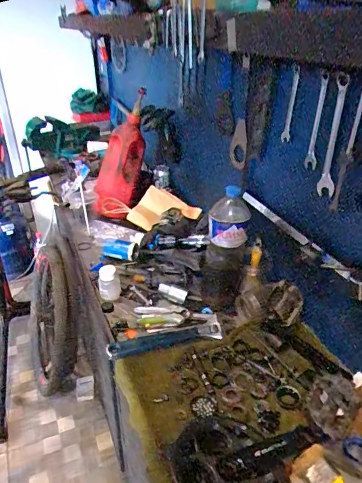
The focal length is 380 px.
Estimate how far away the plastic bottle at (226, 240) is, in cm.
83.0
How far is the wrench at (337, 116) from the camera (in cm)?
68.7
